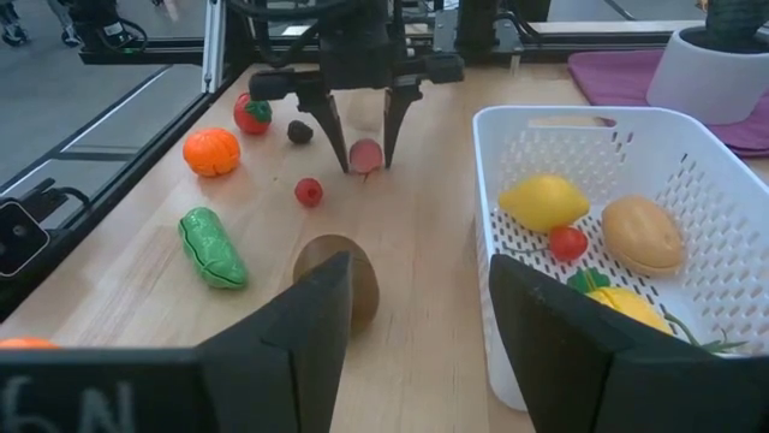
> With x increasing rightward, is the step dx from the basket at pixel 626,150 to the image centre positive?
no
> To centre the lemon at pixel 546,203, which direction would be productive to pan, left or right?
right
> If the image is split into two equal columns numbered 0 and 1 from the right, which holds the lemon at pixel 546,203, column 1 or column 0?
column 0
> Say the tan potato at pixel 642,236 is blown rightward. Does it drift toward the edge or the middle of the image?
the edge
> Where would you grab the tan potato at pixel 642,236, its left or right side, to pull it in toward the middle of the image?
left
